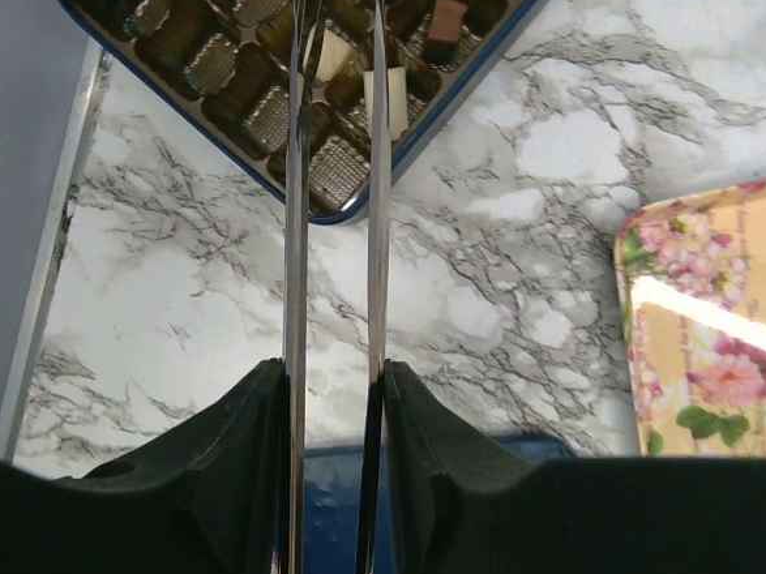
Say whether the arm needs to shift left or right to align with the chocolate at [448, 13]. right
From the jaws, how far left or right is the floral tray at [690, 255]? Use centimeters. right: 19 cm
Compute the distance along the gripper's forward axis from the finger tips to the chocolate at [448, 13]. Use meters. 0.18 m
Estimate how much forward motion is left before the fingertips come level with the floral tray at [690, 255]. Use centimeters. 12 cm
